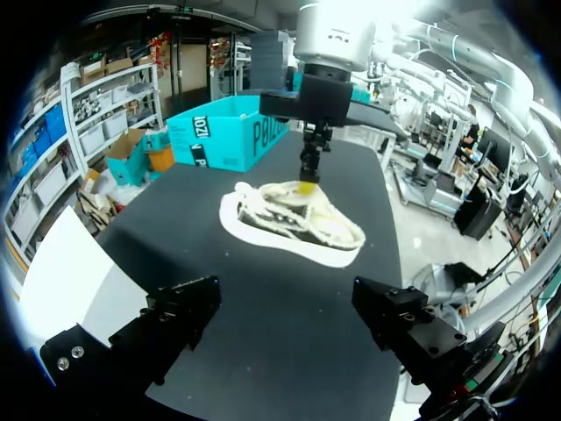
Depth to the shoe located at (289, 224), please. Use m. Number only.
Answer:
0.267
Depth to the spot at pixel (274, 264), please. Use m. Number only.
Answer:
0.298
Depth to the spot at pixel (215, 364), please. Use m. Number only.
Answer:
0.173
